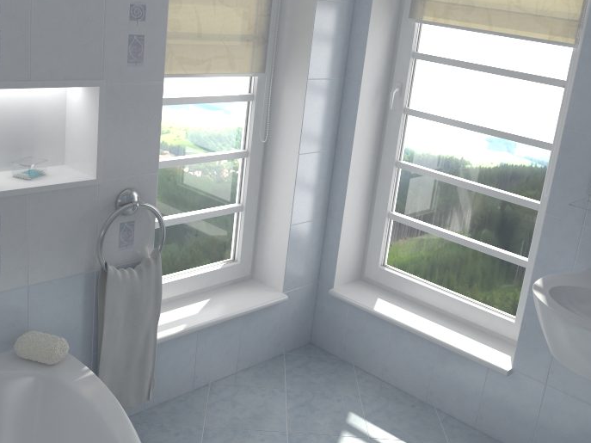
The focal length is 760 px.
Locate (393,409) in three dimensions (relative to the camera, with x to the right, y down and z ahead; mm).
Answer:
(429, 823, 3330)

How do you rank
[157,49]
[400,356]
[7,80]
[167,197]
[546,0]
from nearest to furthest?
[7,80] < [157,49] < [546,0] < [167,197] < [400,356]

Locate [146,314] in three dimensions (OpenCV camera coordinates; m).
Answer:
(-0.55, 0.35, 2.88)

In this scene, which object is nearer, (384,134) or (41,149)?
(41,149)

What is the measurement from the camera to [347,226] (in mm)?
3632

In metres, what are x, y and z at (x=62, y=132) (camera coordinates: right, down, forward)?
(-0.82, -0.31, 2.71)

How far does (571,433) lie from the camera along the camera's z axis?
9.67ft

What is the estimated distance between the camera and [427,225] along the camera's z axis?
351 centimetres

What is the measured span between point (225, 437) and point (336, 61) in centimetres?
166

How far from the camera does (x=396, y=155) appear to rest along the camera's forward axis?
356 cm

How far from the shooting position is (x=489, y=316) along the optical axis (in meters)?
3.34

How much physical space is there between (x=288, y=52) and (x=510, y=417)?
1805 millimetres

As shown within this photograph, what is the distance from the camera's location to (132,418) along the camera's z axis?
3071 millimetres

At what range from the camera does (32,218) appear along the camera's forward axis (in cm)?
250

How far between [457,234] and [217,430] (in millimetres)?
1341

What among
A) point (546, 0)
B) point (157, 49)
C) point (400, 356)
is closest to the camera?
point (157, 49)

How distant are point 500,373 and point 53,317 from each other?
5.79 ft

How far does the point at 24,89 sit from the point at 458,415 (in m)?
2.19

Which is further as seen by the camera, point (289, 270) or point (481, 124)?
point (289, 270)

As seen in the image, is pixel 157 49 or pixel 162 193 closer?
pixel 157 49

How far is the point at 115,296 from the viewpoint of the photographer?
9.06 ft

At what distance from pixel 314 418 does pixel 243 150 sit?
120cm

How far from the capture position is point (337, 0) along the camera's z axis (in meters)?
3.26
